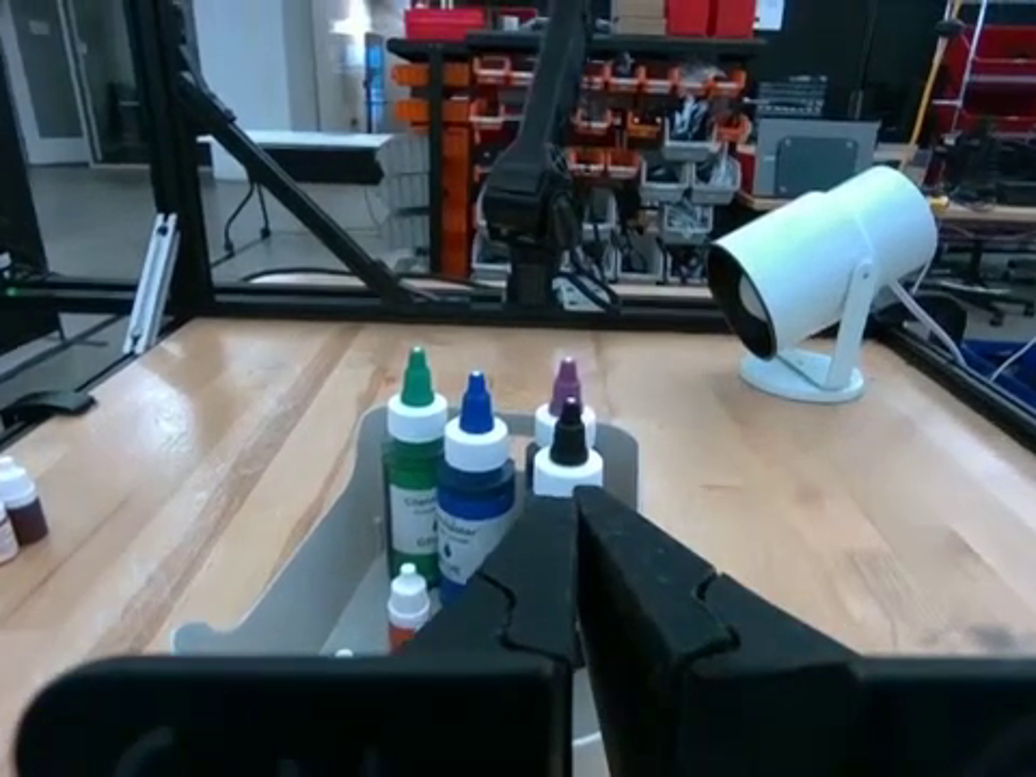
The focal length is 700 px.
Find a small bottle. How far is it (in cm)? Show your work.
Position in the image: (14, 484)
Edges: (2, 457), (38, 538)
Apparent size = sqrt((38 - 2)^2 + (538 - 457)^2) = 89 px
Actual size: about 4.7 cm
Distance from the camera = focal length * actual size / apparent size = 700 * 4.7 / 89 = 37.0 cm
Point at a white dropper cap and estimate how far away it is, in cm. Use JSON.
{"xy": [406, 605], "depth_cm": 25.7}
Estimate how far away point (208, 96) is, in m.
0.665
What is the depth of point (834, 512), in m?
0.423
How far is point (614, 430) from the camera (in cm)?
33.8
